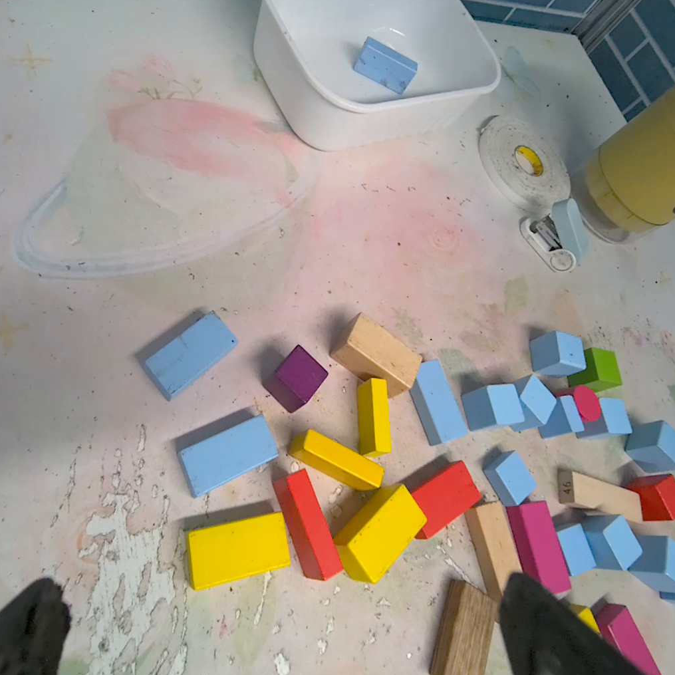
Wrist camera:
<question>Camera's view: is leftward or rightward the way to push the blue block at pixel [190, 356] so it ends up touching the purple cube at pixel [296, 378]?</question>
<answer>rightward</answer>
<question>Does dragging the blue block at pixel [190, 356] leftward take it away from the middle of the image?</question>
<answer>yes</answer>
